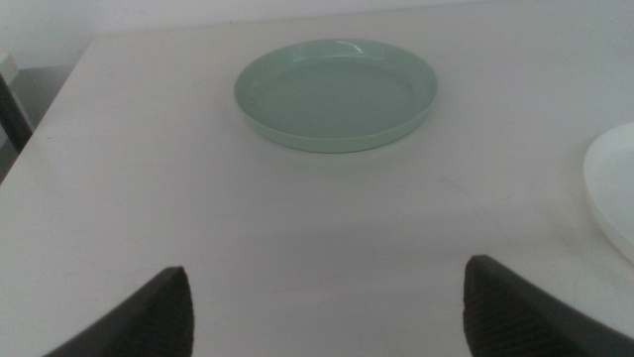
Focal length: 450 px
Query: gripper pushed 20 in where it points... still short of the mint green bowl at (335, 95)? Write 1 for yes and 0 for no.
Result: 0
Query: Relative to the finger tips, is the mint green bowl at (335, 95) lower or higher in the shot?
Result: higher
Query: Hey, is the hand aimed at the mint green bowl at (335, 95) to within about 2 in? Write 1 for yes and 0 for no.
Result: 1
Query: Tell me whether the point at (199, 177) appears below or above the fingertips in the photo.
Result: above
